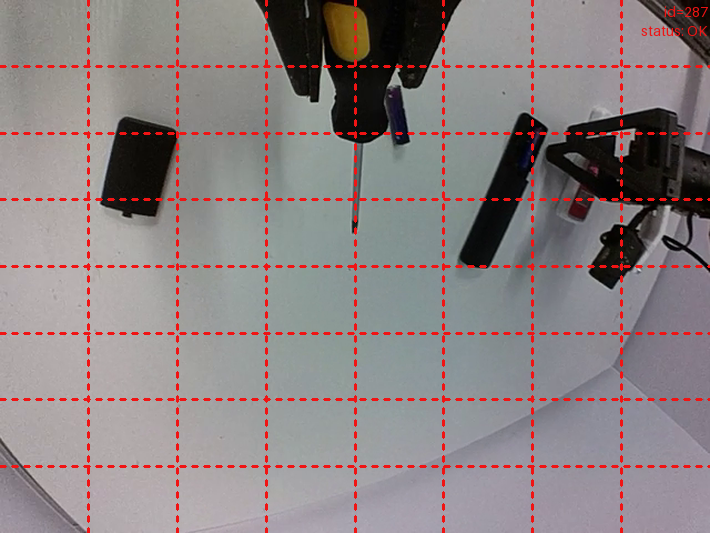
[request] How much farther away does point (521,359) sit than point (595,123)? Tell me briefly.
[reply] About 288 mm further away.
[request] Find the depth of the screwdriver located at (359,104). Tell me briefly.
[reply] 98 mm.
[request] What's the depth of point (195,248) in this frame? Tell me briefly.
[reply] Around 243 mm.
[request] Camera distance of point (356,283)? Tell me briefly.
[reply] Around 317 mm.
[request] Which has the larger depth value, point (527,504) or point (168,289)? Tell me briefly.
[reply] Point (527,504), I'd say.
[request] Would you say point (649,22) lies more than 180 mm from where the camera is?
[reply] yep
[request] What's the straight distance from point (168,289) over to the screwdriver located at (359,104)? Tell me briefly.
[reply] Looks like 212 mm.
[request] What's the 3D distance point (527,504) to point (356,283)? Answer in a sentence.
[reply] The distance is about 516 mm.
